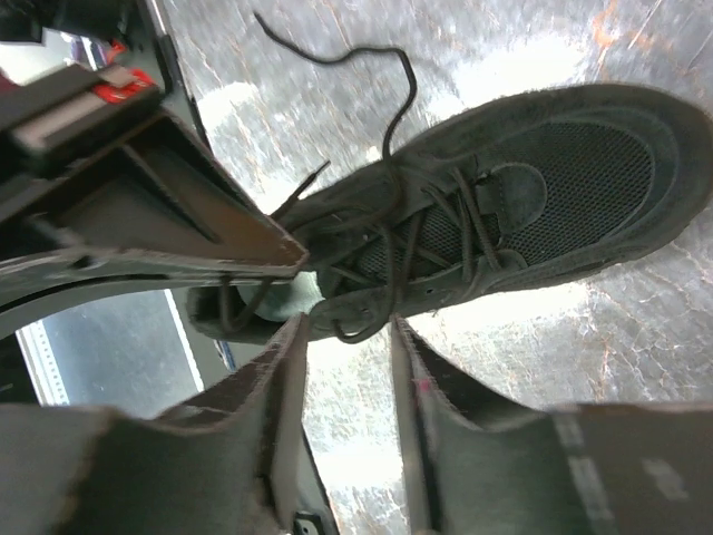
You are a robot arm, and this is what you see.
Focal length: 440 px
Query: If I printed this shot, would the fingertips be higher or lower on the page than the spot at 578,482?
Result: The fingertips are higher in the shot.
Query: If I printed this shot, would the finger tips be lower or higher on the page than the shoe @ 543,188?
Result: The finger tips are lower in the shot.
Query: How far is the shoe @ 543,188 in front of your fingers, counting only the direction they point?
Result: Around 5.9 cm forward.
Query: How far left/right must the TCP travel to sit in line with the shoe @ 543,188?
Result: Should be 8.0 cm right.
